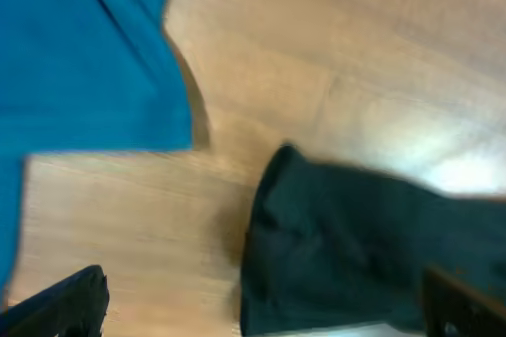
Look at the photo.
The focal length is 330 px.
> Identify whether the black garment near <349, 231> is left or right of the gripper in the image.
right
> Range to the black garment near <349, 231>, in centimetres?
28.0
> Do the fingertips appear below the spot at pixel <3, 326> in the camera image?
no
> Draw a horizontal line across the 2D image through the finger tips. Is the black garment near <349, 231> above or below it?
above
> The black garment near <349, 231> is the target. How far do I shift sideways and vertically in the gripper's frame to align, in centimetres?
right: 7.4; down: 10.1
